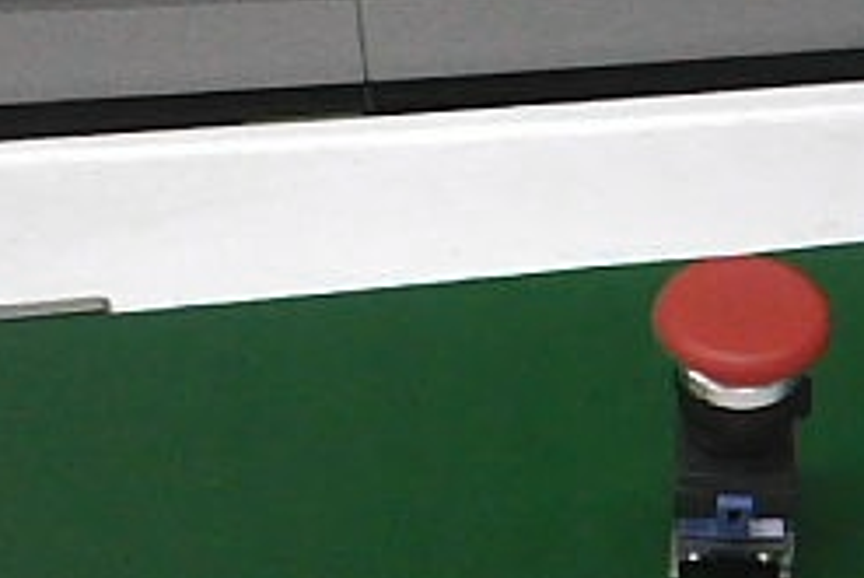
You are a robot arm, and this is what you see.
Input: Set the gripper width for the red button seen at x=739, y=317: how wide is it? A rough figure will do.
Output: 4 centimeters
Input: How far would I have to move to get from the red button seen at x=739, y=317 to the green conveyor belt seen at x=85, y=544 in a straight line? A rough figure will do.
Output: 17 centimeters
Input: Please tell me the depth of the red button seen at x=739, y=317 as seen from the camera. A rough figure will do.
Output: 37 centimeters
